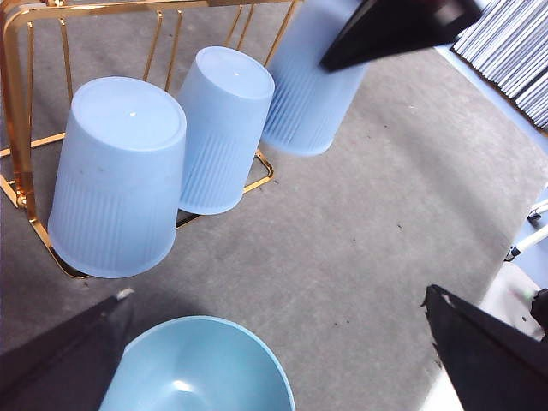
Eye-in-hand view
So how far away from us is the bowl at (201, 368) in this picture? 27.7 cm
From the camera, how far is the spot at (420, 382)? 36.9 cm
What's the z-distance of the spot at (93, 211) from the camera? 21.7 cm
